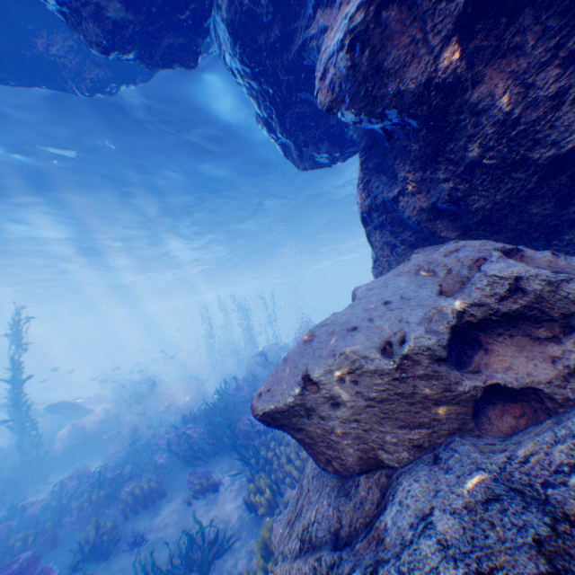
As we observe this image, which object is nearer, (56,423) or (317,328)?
(317,328)

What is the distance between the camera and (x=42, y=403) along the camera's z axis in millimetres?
23016

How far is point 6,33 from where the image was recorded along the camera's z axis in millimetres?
5891

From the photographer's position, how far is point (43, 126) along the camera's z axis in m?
9.55

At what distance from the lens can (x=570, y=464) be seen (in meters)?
2.06

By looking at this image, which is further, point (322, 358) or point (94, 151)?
point (94, 151)

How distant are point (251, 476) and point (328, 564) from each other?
20.6 feet

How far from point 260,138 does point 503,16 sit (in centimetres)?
1113

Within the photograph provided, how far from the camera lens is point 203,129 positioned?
11188 mm

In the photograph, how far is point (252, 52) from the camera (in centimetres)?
456

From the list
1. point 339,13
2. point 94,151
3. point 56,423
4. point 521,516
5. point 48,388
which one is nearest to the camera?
point 521,516

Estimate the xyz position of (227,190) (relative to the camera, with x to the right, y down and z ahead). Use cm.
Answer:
(-341, -556, 1641)

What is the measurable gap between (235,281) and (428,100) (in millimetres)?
48032

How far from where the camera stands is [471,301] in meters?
2.89

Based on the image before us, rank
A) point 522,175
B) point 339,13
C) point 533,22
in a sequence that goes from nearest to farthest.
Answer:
point 533,22
point 522,175
point 339,13

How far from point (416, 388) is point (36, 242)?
2355 cm

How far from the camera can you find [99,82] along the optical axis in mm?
6852

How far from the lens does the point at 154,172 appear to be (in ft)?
43.7

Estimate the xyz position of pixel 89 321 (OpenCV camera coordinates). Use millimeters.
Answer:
(-45047, 7661, 65375)

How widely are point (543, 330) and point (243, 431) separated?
8.69 m

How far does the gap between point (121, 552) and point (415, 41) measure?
449 inches

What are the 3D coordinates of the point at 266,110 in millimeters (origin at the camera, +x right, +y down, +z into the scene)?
(-401, -3370, 5461)

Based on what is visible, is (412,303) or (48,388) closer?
(412,303)
